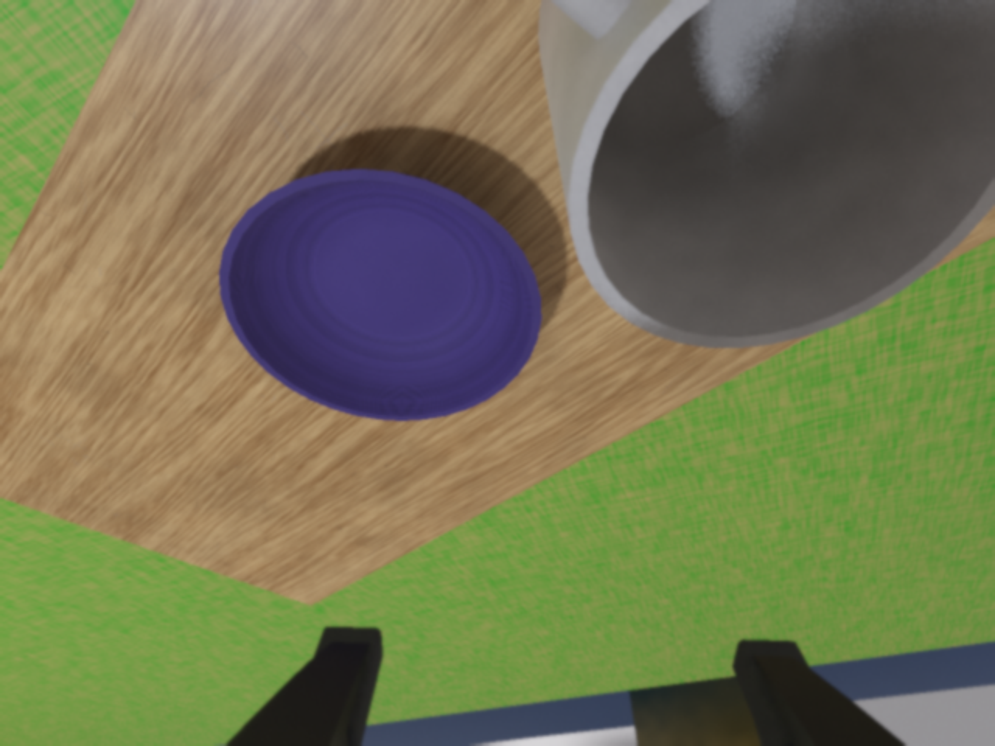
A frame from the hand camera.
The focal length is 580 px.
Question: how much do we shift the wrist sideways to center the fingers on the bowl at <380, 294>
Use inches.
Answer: Roughly 2.2 inches left for the bowl.

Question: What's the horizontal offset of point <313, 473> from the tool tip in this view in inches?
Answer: 4.3 inches left, approximately.

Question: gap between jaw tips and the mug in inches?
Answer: The gap is 5.1 inches.

